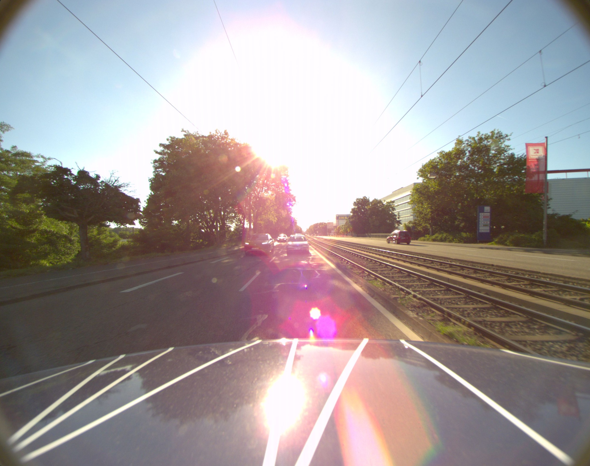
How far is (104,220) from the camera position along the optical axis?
399 inches

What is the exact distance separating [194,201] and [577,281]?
22.8 meters

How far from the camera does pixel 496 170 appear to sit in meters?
28.0

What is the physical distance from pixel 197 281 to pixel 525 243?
28394 millimetres

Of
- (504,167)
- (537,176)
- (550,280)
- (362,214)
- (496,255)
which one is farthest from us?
(362,214)

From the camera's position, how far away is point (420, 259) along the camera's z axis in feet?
42.8

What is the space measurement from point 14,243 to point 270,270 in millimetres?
22493

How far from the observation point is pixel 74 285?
688cm

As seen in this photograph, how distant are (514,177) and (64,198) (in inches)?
1546

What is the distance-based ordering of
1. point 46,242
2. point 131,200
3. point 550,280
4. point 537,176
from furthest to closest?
point 46,242 → point 537,176 → point 131,200 → point 550,280

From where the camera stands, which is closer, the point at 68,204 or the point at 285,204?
the point at 68,204

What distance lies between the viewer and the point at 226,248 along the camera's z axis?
70.9 feet

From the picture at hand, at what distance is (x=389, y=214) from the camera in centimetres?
6704

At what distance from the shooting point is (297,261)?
12641mm

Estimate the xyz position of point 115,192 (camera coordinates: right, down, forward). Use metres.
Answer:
(-10.70, -2.53, 12.28)

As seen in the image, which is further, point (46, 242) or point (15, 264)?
point (46, 242)

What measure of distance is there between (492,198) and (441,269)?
24.1 meters

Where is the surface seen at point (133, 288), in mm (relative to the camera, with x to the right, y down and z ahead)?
(-5436, 1757, 6907)

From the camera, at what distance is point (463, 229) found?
29968 mm

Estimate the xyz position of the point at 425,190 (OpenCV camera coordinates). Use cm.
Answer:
(1792, -625, 2878)

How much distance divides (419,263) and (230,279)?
35.2 feet

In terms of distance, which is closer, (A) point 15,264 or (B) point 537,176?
(A) point 15,264

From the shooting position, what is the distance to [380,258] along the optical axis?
14261 millimetres
